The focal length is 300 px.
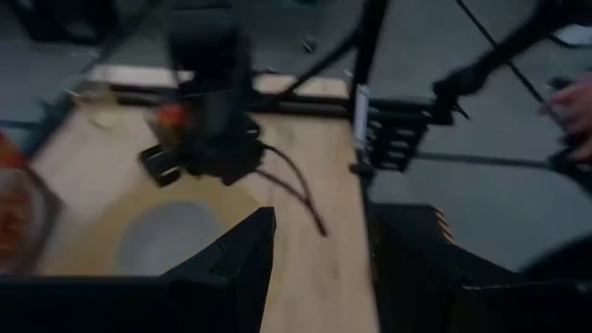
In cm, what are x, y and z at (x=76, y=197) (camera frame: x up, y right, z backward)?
(-5.7, -44.9, -60.0)

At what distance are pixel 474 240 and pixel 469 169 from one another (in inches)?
22.15

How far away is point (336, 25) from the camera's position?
327.5cm

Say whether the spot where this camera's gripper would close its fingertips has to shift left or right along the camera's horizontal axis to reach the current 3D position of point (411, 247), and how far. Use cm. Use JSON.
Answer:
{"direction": "right", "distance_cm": 1.8}

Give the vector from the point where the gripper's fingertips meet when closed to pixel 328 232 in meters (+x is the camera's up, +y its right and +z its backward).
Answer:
(-0.105, 0.050, -0.479)

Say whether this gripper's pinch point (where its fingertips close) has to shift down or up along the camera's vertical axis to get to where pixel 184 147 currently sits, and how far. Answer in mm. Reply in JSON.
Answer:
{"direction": "up", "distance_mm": 47}

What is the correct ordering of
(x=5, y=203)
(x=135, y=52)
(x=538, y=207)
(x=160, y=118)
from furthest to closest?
(x=135, y=52) > (x=538, y=207) > (x=160, y=118) > (x=5, y=203)

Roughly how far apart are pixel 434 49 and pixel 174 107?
3.144m

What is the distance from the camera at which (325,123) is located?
31.81 inches

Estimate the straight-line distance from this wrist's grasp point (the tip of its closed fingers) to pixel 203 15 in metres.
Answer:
0.267

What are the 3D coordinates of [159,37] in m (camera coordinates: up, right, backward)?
(1.272, -1.337, -2.863)

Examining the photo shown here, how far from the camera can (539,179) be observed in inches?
78.98

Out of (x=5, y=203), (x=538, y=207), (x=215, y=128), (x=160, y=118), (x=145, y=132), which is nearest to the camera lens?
(x=215, y=128)

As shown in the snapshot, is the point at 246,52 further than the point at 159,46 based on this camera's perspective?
No

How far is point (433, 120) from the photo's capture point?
32.76 inches

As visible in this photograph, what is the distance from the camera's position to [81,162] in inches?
26.05

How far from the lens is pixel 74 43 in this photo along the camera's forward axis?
269.9 cm

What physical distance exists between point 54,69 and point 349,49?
278.0cm

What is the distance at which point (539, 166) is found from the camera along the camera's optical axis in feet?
6.873

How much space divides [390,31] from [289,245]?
131.54 inches

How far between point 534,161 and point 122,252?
255.8 centimetres

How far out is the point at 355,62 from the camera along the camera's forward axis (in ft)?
2.323

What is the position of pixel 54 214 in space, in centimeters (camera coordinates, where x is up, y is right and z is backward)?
(-8.6, -47.1, -57.1)

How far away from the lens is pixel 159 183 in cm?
38.2

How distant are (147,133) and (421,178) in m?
1.695

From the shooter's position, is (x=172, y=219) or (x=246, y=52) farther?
(x=172, y=219)

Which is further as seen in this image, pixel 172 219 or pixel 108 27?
pixel 108 27
